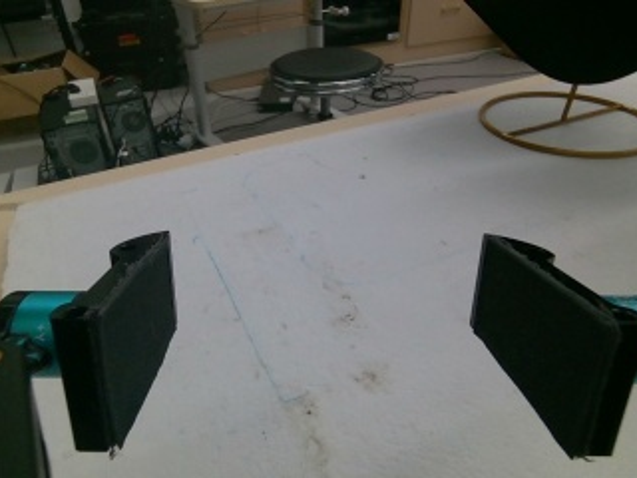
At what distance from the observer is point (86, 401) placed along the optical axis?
2.60 inches

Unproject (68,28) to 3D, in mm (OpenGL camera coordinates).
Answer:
(-1363, 1148, -2237)

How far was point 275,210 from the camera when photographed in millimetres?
331

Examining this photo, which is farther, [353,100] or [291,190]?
[353,100]

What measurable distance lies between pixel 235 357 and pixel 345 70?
103.6 cm

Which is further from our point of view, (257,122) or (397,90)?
(397,90)

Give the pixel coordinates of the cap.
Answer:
(580,40)

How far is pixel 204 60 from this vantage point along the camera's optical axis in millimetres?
1609

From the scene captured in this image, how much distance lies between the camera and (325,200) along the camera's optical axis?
341 millimetres

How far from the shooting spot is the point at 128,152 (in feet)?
4.83

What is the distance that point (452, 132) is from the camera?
17.19 inches

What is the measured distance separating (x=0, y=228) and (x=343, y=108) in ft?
6.60

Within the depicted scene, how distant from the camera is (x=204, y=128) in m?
1.74

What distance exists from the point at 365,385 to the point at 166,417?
95mm

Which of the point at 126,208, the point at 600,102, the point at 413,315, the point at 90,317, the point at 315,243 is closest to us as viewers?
the point at 90,317

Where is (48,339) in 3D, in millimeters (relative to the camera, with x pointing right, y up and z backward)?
(-46, -17, -69)

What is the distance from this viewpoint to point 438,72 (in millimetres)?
2625

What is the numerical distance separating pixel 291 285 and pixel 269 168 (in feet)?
0.50
